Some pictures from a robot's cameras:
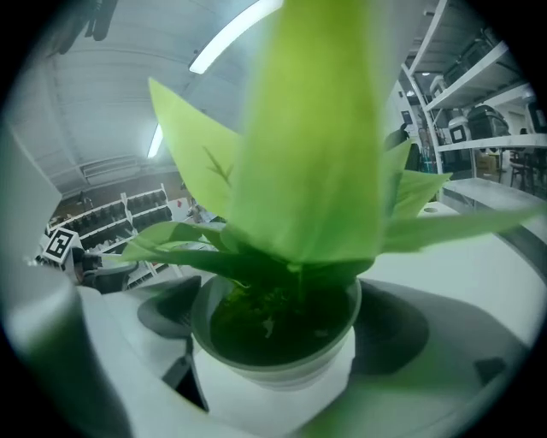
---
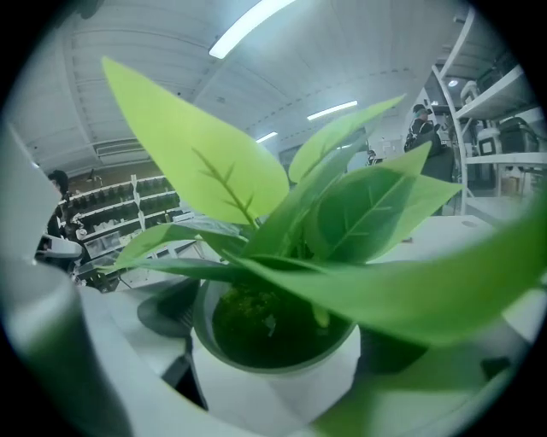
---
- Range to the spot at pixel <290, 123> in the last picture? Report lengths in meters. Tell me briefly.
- Close to 3.27 m.
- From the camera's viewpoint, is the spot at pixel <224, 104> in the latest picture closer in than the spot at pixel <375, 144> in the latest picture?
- Yes
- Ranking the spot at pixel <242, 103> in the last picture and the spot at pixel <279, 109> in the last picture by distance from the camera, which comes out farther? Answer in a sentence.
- That's the spot at pixel <279, 109> in the last picture.
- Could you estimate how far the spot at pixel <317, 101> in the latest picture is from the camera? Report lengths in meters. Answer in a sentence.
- The spot at pixel <317, 101> in the latest picture sits about 2.30 m away.
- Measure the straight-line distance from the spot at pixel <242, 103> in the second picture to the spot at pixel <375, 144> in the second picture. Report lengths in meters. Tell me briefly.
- About 3.56 m.
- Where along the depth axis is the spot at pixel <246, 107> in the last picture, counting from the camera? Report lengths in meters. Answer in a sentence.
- It's roughly 2.23 m from the lens.
